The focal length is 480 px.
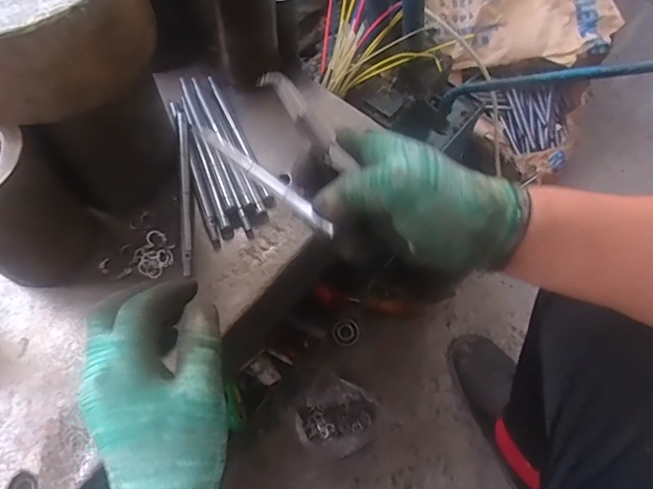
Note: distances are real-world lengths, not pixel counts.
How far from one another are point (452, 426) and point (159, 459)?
25.20 inches

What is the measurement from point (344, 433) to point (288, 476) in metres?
0.108

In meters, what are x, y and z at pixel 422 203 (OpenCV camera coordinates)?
(0.055, -0.023, 0.276)

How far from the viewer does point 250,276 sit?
0.429 metres

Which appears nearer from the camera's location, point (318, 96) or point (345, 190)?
point (345, 190)

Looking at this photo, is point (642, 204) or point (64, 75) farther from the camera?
point (642, 204)

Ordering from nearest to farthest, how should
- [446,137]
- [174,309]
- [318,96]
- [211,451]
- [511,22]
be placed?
[211,451] → [174,309] → [318,96] → [446,137] → [511,22]

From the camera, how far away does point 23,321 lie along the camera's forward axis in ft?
1.329

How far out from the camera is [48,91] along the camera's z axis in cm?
29.0

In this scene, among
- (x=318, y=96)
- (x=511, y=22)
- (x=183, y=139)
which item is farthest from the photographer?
(x=511, y=22)

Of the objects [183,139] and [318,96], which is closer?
[183,139]

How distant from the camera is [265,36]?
0.492m

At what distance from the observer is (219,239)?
1.446 feet

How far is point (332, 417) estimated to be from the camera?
2.535 ft

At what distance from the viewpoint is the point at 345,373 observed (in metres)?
0.816

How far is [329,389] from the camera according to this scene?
0.783 m

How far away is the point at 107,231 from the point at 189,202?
0.079m

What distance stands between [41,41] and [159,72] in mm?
309

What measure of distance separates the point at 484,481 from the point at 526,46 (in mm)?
766

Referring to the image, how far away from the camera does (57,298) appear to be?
0.416 meters

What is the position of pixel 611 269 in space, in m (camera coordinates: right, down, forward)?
(0.194, 0.017, 0.328)

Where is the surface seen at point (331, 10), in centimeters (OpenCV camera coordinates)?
(0.6, -29.9, 61.7)

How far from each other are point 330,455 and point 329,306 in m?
0.238
